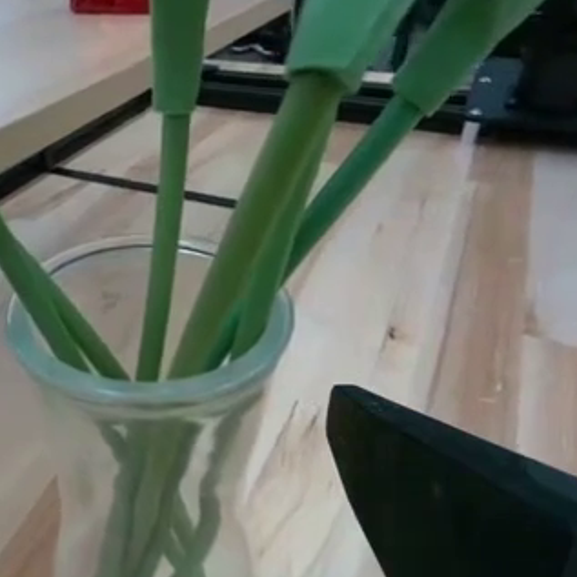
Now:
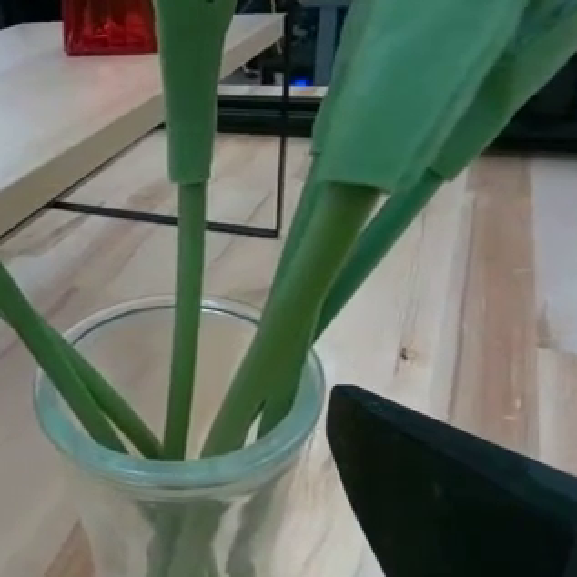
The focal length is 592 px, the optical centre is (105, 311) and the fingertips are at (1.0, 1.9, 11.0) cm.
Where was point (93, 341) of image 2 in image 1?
[70, 274]
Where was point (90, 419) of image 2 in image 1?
[59, 342]
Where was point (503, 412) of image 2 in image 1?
[483, 394]
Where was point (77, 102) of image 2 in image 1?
[76, 56]
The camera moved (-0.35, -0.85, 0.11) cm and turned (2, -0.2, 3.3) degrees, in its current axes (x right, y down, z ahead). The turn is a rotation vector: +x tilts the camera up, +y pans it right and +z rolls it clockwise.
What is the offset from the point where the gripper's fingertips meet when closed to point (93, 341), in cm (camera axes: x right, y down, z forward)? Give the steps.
In image 1: (70, 274)
Lens distortion: small
With the camera's turn undone = (70, 274) rotated by (-2, 0.2, -3.3) degrees = (71, 297)
Parallax in y = 297 − 341 = -44 px
Pixels from centre = 297 − 311 = -14 px
Depth = (focal length × move down − pixels from centre × move ahead) ÷ parallax = (592 × (-0.85) − (-14) × 0.11) ÷ (-44) = (-503.2 − (-1.54)) ÷ (-44) = -501.66 ÷ (-44) = 11.4 cm
Right of the camera = (x − centre x) × depth ÷ focal length = (93 − 105) × 11.4 ÷ 592 = -0.2 cm
Down from the camera = (y − centre y) × depth ÷ focal length = (341 − 311) × 11.4 ÷ 592 = 0.6 cm
Offset = (right, down, depth) − fingertips = (-0.2, 0.6, 11.4) − (1.0, 1.9, 11.0) = (-1.2, -1.3, 0.4) cm
Between the fingers? maybe
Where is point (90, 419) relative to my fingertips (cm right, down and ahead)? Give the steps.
In image 1: (59, 342)
Lens distortion: small
With the camera's turn undone = (59, 342) rotated by (-2, 0.2, -3.3) degrees = (63, 365)
Parallax in y = 365 − 419 = -54 px
Pixels from centre = 365 − 311 = 54 px
Depth = (focal length × move down − pixels from centre × move ahead) ÷ parallax = (592 × (-0.85) − 54 × 0.11) ÷ (-54) = (-503.2 − 5.94) ÷ (-54) = -509.14 ÷ (-54) = 9.4 cm
Right of the camera = (x − centre x) × depth ÷ focal length = (90 − 105) × 9.4 ÷ 592 = -0.2 cm
Down from the camera = (y − centre y) × depth ÷ focal length = (419 − 311) × 9.4 ÷ 592 = 1.7 cm
Offset = (right, down, depth) − fingertips = (-0.2, 1.7, 9.4) − (1.0, 1.9, 11.0) = (-1.2, -0.2, -1.6) cm
Between the fingers? yes
